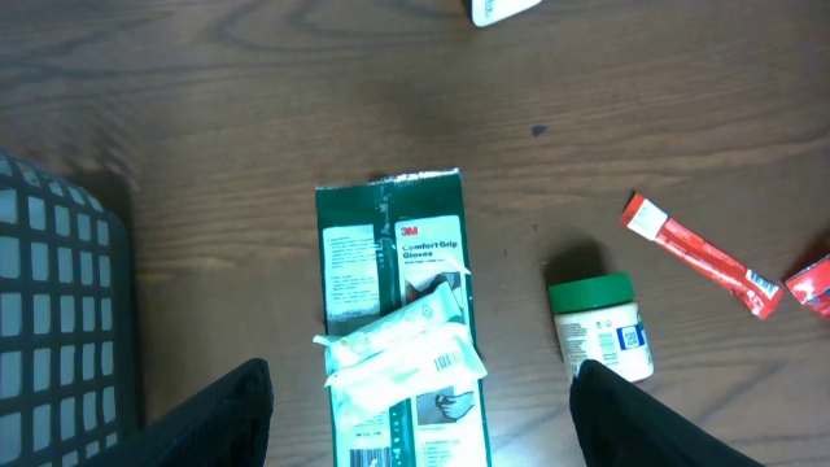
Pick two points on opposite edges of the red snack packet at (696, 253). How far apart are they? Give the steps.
Real size ≈ 15.6 cm
Edge pixels: (627, 208), (775, 306)
Size in pixels = √((775 − 627)² + (306 − 208)²) = 178 px
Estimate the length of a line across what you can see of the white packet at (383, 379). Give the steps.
Real size ≈ 12.8 cm
Edge pixels: (332, 399), (473, 346)
Size in pixels = √((473 − 332)² + (399 − 346)²) = 151 px
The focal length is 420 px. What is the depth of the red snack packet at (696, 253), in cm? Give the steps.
Distance = focal length × real size ÷ size in pixels = 420 × 15.6 ÷ 178 = 36.8 cm
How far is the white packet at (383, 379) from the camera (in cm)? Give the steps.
Distance = focal length × real size ÷ size in pixels = 420 × 12.8 ÷ 151 = 35.6 cm
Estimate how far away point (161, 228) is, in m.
0.409
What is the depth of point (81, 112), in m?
0.433
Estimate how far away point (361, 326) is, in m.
0.378
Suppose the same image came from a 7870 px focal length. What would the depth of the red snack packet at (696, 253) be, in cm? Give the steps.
Distance = focal length × real size ÷ size in pixels = 7870 × 15.6 ÷ 178 = 689.7 cm
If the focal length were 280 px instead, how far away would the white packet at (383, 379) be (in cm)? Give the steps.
Distance = focal length × real size ÷ size in pixels = 280 × 12.8 ÷ 151 = 23.7 cm
